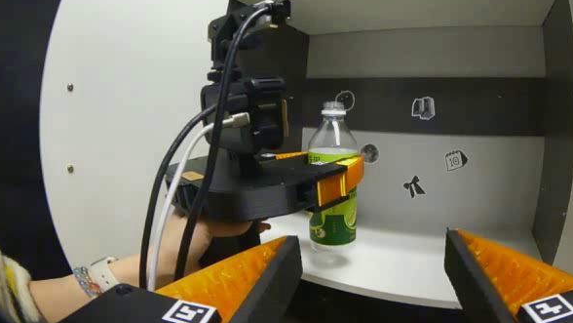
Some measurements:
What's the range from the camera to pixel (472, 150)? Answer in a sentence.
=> The depth is 0.451 m.
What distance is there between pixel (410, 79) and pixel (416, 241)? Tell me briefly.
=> Just about 0.321 m.
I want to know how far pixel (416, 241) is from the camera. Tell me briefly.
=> Maybe 0.471 m.
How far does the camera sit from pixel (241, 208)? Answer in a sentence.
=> The depth is 0.217 m.
